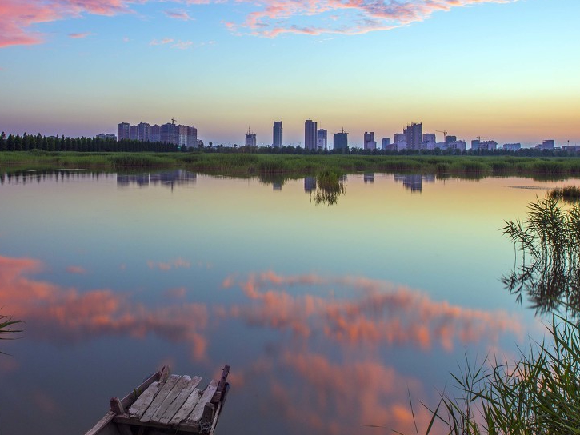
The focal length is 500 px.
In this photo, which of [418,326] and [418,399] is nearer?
[418,399]

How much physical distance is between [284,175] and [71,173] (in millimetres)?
17402

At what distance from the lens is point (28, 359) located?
21.2 ft

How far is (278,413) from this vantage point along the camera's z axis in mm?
5494

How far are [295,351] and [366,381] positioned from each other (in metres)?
1.14

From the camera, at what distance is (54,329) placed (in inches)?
294

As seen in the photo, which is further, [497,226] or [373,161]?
[373,161]

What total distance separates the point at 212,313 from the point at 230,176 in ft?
106

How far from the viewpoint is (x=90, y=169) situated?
45.1 metres

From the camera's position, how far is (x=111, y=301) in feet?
28.9

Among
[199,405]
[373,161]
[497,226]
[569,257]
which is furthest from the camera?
[373,161]

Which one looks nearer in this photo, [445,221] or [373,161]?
[445,221]

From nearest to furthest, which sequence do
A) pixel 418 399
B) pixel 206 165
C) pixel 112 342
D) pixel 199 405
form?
pixel 199 405, pixel 418 399, pixel 112 342, pixel 206 165

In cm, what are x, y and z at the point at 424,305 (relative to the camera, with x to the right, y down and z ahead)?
(234, 153, 928)

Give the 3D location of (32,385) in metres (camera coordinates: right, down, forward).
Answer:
(-3.02, 1.97, 5.77)

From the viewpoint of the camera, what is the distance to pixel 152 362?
6.47m

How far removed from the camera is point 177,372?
6.28m

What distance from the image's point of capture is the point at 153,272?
35.4 feet

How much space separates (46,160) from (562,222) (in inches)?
2236

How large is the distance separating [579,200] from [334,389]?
2026 cm

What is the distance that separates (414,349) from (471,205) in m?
17.3

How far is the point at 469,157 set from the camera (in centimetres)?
7135

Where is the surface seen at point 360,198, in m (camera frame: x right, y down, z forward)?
(3.34, -0.95, 24.88)
